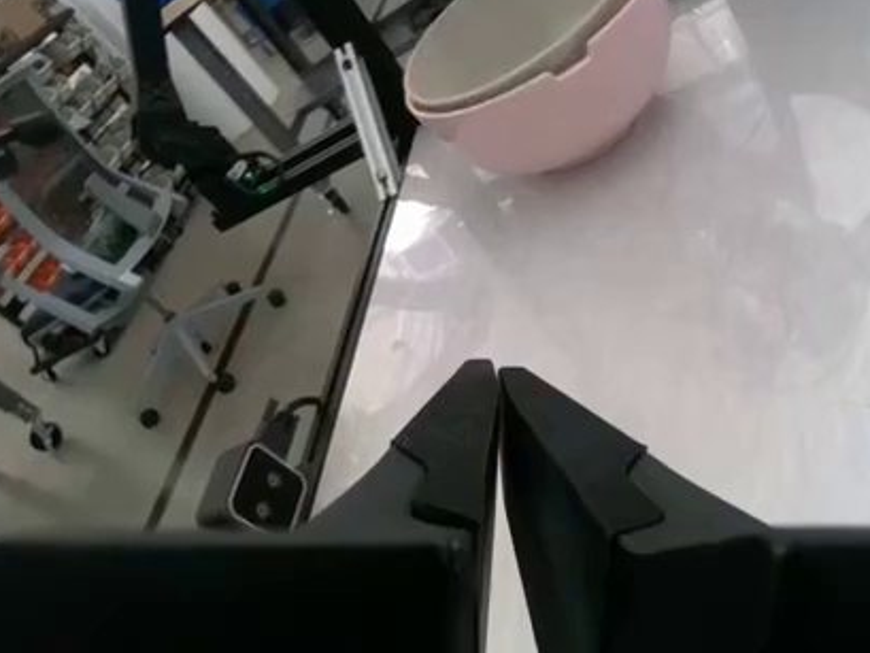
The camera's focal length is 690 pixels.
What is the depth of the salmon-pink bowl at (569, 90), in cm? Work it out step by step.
Physical size: about 15.6 cm
Edge pixels: (466, 154), (669, 14)
Apparent size = sqrt((669 - 466)^2 + (154 - 14)^2) = 247 px
Depth = focal length * physical size / apparent size = 690 * 15.6 / 247 = 43.6 cm
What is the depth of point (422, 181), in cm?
63.2
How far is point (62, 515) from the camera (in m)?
2.894
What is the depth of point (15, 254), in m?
2.542
